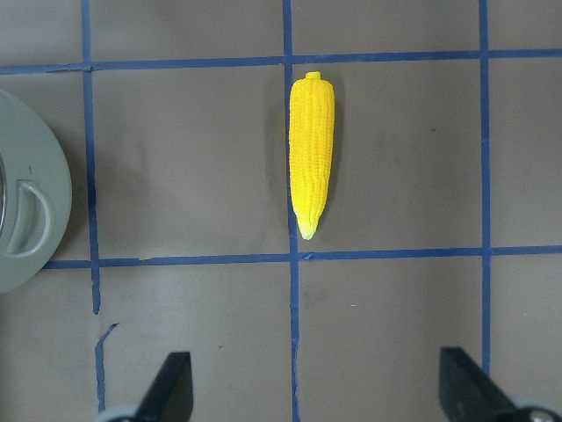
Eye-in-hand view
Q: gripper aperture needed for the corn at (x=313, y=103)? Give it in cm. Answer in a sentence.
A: In reality, the corn at (x=313, y=103) is 4.7cm wide.
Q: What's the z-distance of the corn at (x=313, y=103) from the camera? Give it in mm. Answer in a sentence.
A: Looking through the camera, the corn at (x=313, y=103) is about 444mm away.
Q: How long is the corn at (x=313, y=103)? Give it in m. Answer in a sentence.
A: Measured along its longest side, the corn at (x=313, y=103) is about 0.187m.
